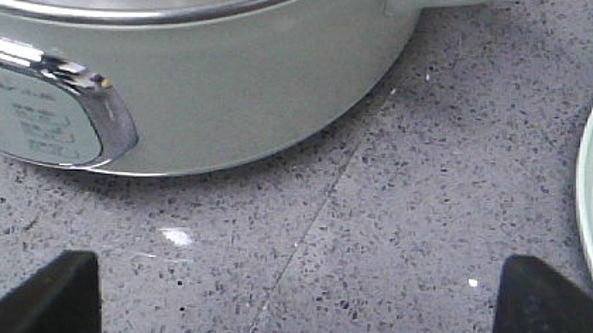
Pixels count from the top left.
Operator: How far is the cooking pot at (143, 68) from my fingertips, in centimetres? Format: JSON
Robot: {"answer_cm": 11.1}
